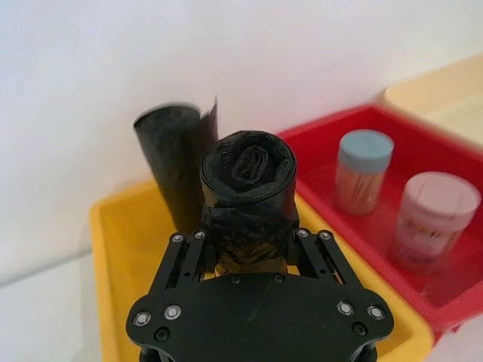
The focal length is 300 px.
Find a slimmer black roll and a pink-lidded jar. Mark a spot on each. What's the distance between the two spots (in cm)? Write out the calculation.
Slimmer black roll: at (247, 173), depth ≈ 14.6 cm
Pink-lidded jar: at (440, 203), depth ≈ 25.9 cm
Gap across the image ≈ 17.3 cm
Depth gap = 25.9 − 14.6 = 11.3 cm
Total distance = √(gap across the image² + depth gap²) = √(17.3² + 11.3²) = 20.7 cm
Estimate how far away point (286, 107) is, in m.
0.400
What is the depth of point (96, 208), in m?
0.311
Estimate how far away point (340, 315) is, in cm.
11.0
